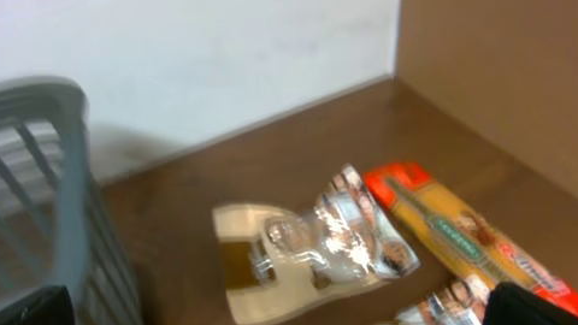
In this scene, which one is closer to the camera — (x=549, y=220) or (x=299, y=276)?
(x=299, y=276)

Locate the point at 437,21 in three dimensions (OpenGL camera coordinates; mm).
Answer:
(251, 238, -670)

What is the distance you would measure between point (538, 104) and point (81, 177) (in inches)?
22.77

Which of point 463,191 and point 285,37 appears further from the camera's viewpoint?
point 285,37

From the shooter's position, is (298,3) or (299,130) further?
(299,130)

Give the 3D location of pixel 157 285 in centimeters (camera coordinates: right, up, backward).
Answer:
(-17.3, -16.2, -50.2)

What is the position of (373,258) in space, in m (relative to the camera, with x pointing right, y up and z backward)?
(0.104, -0.118, -0.481)

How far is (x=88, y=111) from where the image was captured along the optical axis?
586 mm

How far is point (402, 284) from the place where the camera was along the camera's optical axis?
0.47m

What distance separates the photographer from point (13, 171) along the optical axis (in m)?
0.39

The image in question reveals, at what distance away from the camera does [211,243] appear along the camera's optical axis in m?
0.55

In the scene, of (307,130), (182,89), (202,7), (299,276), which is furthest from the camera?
(307,130)

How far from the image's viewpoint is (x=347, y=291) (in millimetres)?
471

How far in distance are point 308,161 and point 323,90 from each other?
18.5 centimetres

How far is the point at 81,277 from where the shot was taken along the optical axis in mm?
190

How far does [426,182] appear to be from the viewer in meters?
0.55

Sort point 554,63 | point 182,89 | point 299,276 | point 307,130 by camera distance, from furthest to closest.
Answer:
point 307,130
point 182,89
point 554,63
point 299,276

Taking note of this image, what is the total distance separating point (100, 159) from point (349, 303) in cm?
46.0

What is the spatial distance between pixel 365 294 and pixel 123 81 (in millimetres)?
458

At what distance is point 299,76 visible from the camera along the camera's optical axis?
0.73 metres

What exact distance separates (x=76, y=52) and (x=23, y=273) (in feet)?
1.01

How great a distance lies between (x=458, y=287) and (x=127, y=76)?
1.728ft

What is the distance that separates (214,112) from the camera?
0.69m
